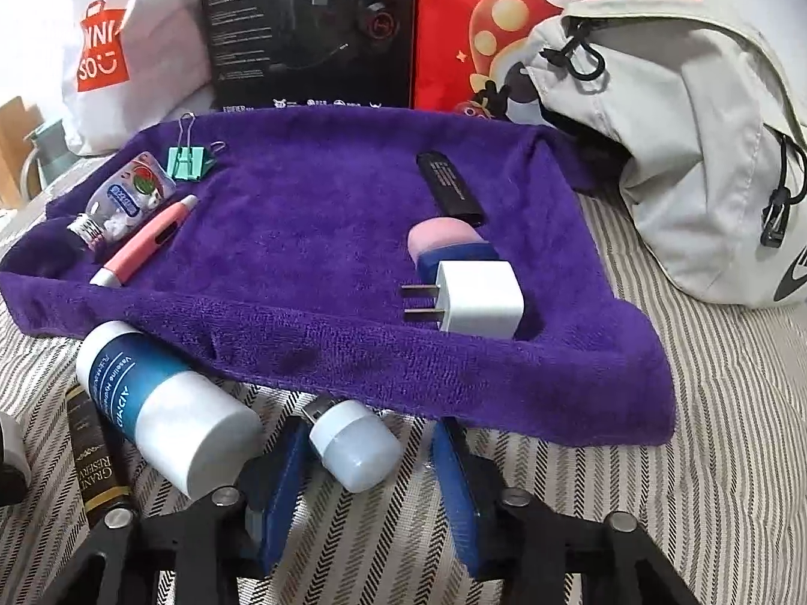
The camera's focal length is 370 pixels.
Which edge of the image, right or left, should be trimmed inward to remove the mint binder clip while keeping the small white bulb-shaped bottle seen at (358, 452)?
left
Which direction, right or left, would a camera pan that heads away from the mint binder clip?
right
